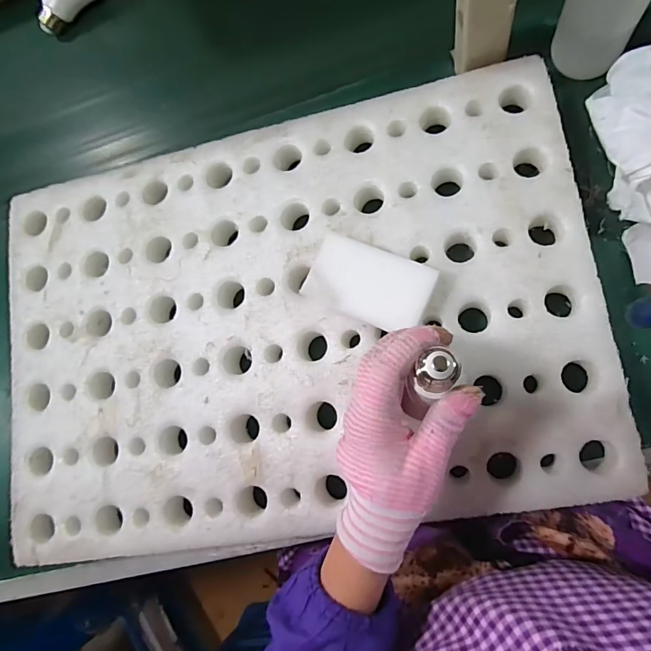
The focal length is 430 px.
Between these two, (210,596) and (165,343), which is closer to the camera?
(165,343)

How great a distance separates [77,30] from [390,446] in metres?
0.64

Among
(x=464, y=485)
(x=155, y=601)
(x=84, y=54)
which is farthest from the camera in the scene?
(x=155, y=601)

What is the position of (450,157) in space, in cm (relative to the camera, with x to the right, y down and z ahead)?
(11.2, -14.7, 36.9)

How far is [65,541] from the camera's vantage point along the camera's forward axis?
0.41 metres

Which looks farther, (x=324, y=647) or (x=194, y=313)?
(x=194, y=313)

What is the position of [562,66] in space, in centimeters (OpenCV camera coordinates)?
(22.0, -23.8, 37.8)

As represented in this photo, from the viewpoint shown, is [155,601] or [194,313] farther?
[155,601]

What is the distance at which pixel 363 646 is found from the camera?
273mm

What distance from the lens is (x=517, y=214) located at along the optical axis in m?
0.34

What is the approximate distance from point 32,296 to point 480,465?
46.4 centimetres

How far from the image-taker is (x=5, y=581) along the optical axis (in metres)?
0.46

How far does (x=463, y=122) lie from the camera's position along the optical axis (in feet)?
1.22

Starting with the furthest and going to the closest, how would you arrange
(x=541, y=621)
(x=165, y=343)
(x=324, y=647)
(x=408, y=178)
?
(x=165, y=343)
(x=408, y=178)
(x=324, y=647)
(x=541, y=621)

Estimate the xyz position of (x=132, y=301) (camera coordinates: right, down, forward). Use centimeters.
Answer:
(-18.3, -2.2, 43.2)

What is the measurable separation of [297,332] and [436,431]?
16.8 cm

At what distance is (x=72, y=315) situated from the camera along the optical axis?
17.63 inches

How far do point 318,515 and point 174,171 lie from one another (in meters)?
0.35

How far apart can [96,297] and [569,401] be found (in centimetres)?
44.1

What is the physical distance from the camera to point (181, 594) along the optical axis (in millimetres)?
1039

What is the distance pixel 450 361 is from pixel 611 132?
270 millimetres

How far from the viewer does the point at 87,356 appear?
437 millimetres

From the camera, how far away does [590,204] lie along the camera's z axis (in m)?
0.36
